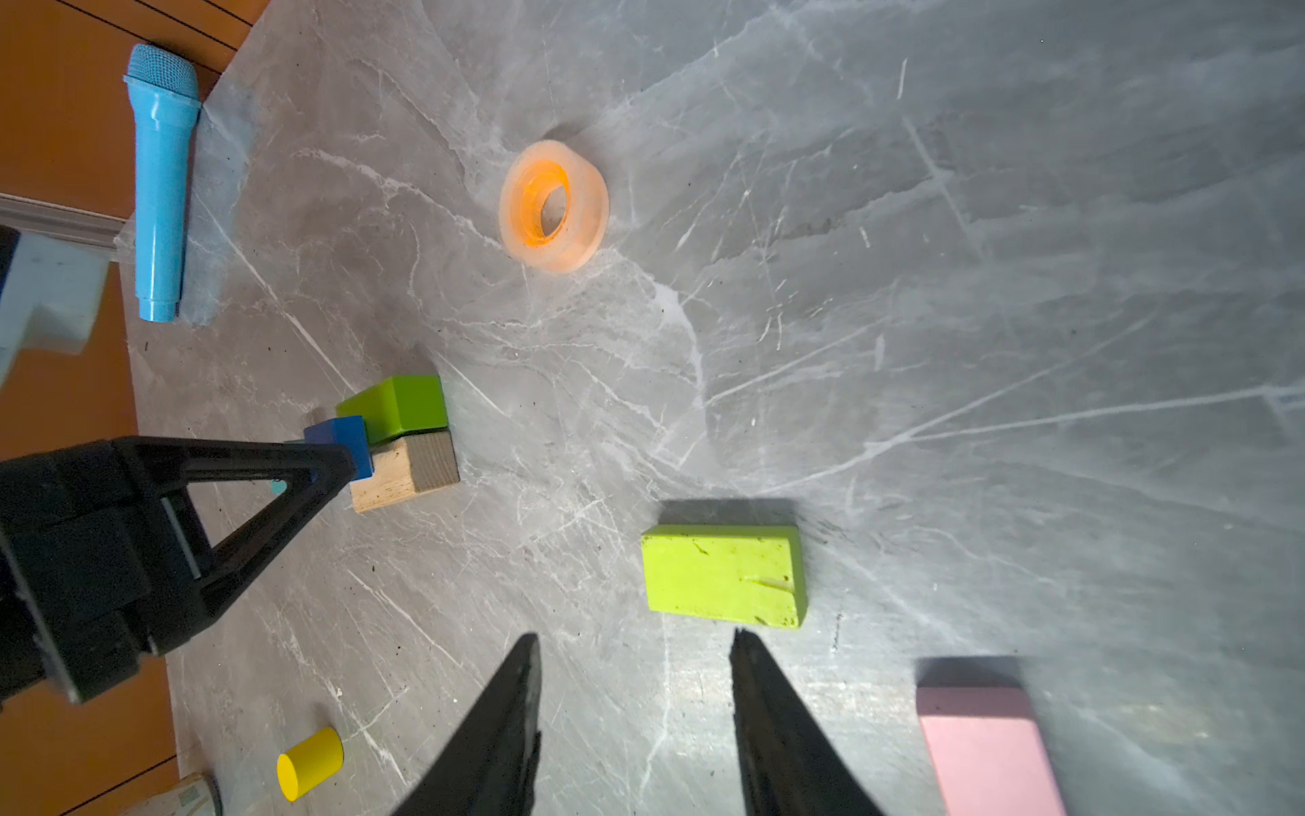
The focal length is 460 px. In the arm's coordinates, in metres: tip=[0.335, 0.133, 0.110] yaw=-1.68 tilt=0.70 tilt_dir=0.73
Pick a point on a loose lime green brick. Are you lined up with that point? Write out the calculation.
Loose lime green brick: at (724, 575)
Where the gripper would land if lowered vertically: (753, 540)
Offset right in the image ≈ -0.011 m
Offset up in the image ≈ -0.014 m
Image right, in the arm's axes = (cos(yaw), sin(yaw)) = (cos(-1.68), sin(-1.68)) = (-0.109, -0.994)
Image up, in the arm's axes = (-sin(yaw), cos(yaw)) = (0.994, -0.109)
Move = offset right × image right + offset up × image up = -0.011 × (-0.109, -0.994) + (-0.014) × (0.994, -0.109) = (-0.013, 0.012) m
Goal = tip + move = (0.335, 0.133) + (-0.013, 0.012) = (0.322, 0.145) m
Length of the move = √((-0.013)² + 0.012²) = 0.018 m
Lined up (within 0.02 m)? 0.018 < 0.02, so yes
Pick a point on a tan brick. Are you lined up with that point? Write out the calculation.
Tan brick: at (403, 473)
Where the gripper would land if lowered vertically: (753, 540)
Offset right in the image ≈ -0.182 m
Offset up in the image ≈ 0.008 m
Image right, in the arm's axes = (cos(yaw), sin(yaw)) = (cos(-1.68), sin(-1.68)) = (-0.109, -0.994)
Image up, in the arm's axes = (-sin(yaw), cos(yaw)) = (0.994, -0.109)
Move = offset right × image right + offset up × image up = -0.182 × (-0.109, -0.994) + 0.008 × (0.994, -0.109) = (0.028, 0.180) m
Goal = tip + move = (0.335, 0.133) + (0.028, 0.180) = (0.363, 0.313) m
Length of the move = √(0.028² + 0.180²) = 0.182 m
Lined up (within 0.02 m)? 0.182 ≥ 0.02, so no
